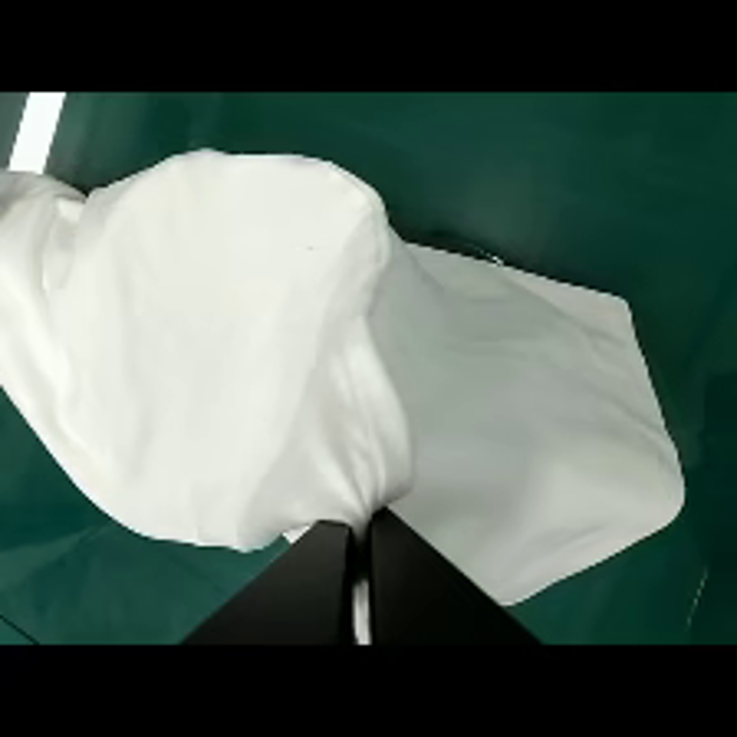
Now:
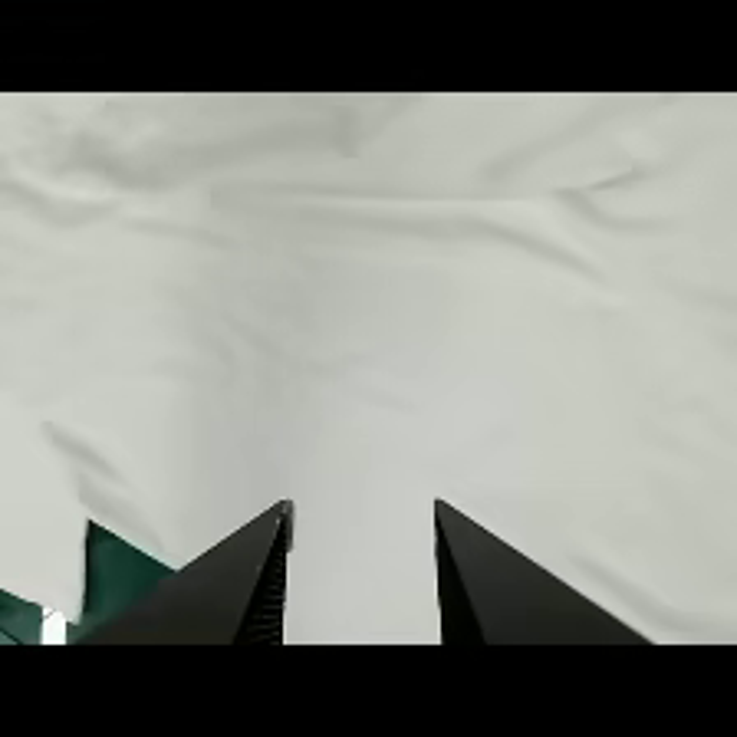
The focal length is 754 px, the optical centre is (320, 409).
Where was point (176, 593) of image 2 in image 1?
on the gripper
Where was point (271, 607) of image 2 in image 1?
on the gripper
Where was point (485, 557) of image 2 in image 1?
on the gripper
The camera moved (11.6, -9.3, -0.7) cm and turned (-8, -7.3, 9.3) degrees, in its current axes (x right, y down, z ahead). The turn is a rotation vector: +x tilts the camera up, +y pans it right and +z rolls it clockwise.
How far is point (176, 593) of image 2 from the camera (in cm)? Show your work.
Same point in image 1: it moves with the camera, so can't triangulate
Estimated depth ≈ 11.9 cm
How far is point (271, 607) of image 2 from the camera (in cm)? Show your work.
Same point in image 1: it moves with the camera, so can't triangulate
Estimated depth ≈ 14.5 cm
